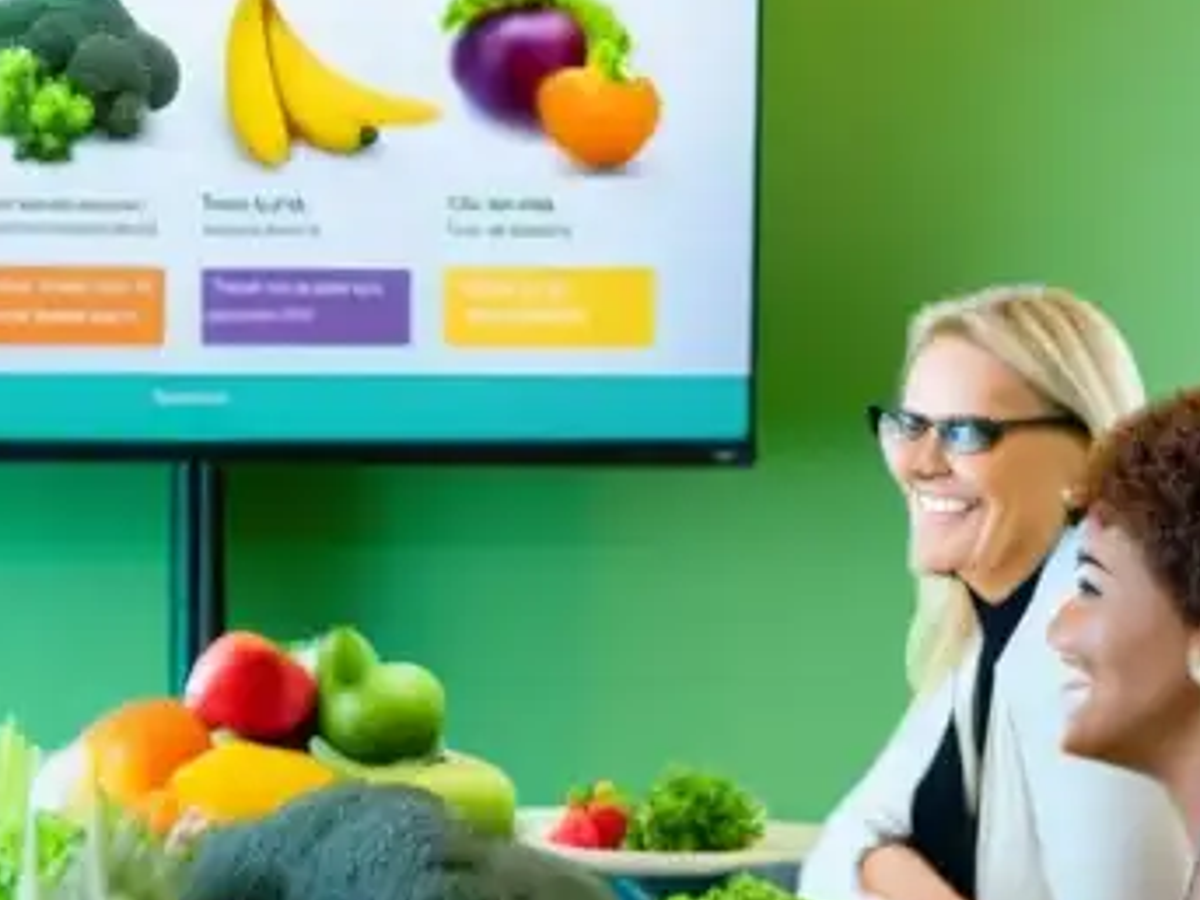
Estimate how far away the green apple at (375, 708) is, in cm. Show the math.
Opposite edges: (319, 717), (446, 717)
True size ≈ 10.7 cm
Size in pixels = 446 − 319 = 127 px
Focal length ≈ 3340 px
Depth = focal length × true size / size in pixels = 3340 × 10.7 / 127 = 281.4 cm
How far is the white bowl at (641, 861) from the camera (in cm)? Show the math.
Opposite edges: (519, 839), (800, 857)
True size ≈ 25.1 cm
Size in pixels = √((800 − 519)² + (857 − 839)²) = 282 px
Depth = focal length × true size / size in pixels = 3340 × 25.1 / 282 = 297.3 cm
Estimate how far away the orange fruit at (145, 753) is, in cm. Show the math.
Opposite edges: (92, 792), (184, 702)
True size ≈ 9.2 cm
Size in pixels = √((184 − 92)² + (792 − 702)²) = 129 px
Depth = focal length × true size / size in pixels = 3340 × 9.2 / 129 = 238.2 cm
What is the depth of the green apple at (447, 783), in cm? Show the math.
Opposite edges: (367, 768), (512, 835)
True size ≈ 11.5 cm
Size in pixels = √((512 − 367)² + (835 − 768)²) = 160 px
Depth = focal length × true size / size in pixels = 3340 × 11.5 / 160 = 240.1 cm
